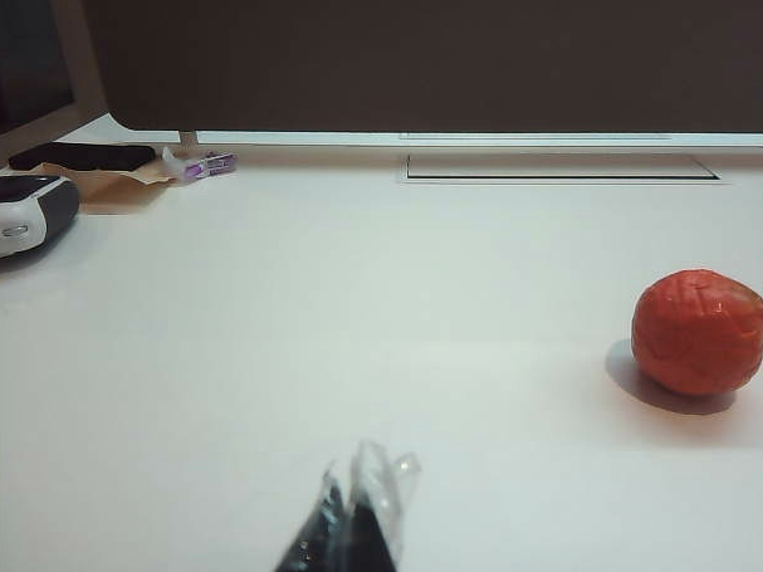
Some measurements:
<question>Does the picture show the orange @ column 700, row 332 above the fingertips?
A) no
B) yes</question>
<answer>B) yes</answer>
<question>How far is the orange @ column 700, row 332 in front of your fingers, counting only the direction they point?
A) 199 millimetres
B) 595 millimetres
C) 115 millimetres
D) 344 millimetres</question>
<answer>A) 199 millimetres</answer>
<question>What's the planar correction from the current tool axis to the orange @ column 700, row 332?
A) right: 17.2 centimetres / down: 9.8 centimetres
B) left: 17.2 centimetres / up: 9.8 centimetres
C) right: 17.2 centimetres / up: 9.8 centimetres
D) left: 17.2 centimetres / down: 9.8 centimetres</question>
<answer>A) right: 17.2 centimetres / down: 9.8 centimetres</answer>
